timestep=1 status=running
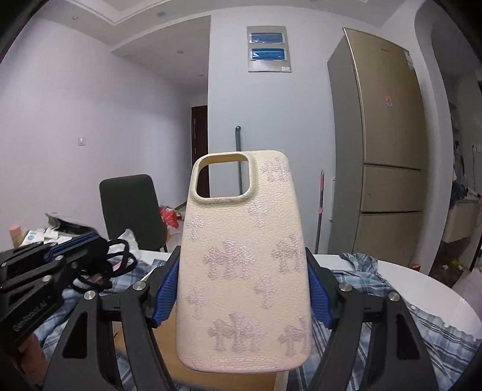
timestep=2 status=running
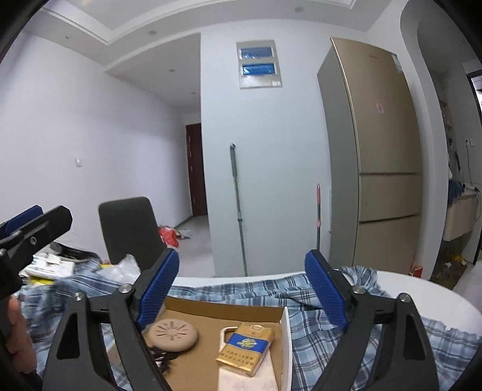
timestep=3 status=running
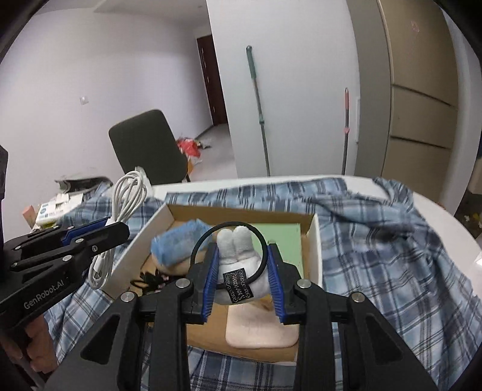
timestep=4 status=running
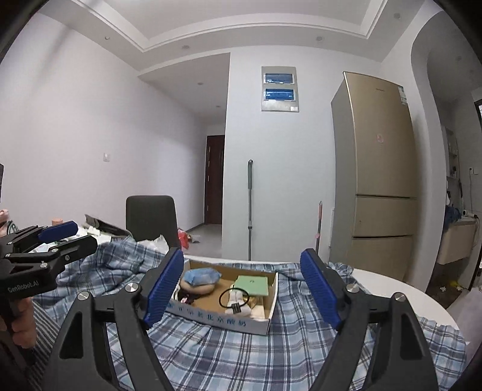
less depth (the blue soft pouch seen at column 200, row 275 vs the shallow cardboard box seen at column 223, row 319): shallow cardboard box
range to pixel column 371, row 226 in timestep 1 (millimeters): 805
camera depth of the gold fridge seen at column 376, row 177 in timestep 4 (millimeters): 871
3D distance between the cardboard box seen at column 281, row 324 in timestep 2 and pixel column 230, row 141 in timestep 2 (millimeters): 1248
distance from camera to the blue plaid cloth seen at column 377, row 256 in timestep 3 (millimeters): 196
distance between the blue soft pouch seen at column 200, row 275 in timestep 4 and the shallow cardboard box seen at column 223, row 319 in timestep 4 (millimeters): 128
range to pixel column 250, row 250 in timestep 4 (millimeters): 1541
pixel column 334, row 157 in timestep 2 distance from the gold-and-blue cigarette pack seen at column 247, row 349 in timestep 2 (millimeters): 1246
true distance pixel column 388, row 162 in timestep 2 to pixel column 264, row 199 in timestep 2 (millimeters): 889
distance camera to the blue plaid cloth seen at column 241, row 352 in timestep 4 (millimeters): 209
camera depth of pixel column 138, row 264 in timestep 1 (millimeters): 336
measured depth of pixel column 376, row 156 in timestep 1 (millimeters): 723
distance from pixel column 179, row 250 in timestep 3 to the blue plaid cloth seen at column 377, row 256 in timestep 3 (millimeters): 261
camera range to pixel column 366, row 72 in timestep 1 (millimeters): 615
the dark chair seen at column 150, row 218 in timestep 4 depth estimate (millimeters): 1114
